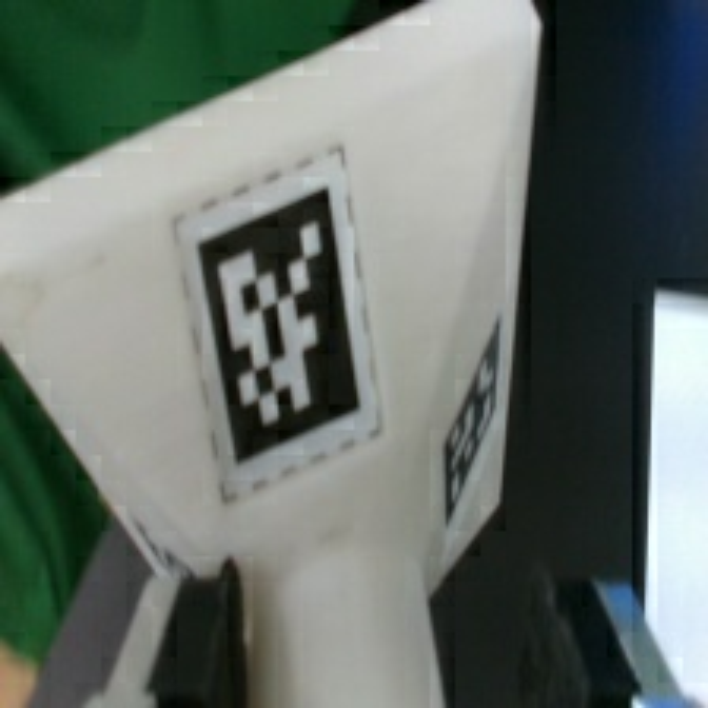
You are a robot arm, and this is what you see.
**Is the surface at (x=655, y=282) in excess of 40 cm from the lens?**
No

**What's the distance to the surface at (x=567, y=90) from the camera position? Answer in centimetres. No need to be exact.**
36

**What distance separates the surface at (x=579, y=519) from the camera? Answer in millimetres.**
216

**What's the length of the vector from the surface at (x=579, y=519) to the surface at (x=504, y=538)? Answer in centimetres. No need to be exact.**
3

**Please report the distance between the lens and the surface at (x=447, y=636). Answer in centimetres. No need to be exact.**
21

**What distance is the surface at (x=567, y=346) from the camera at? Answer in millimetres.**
259

